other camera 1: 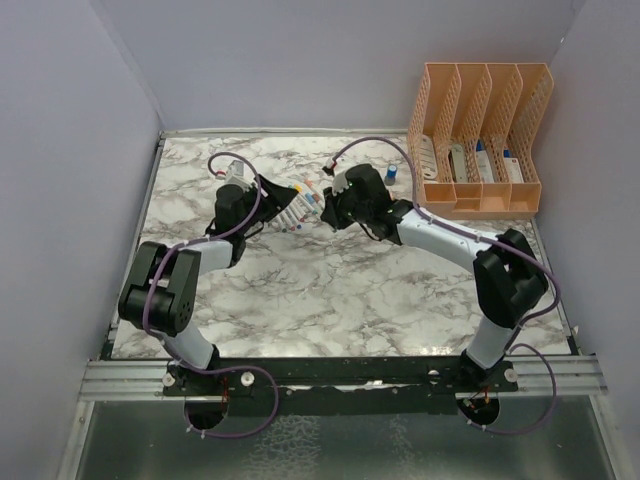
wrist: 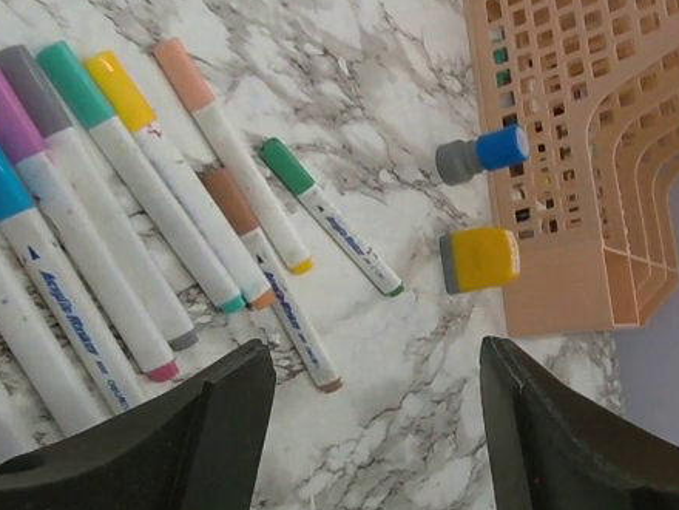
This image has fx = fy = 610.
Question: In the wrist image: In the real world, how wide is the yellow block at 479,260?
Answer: 0.048m.

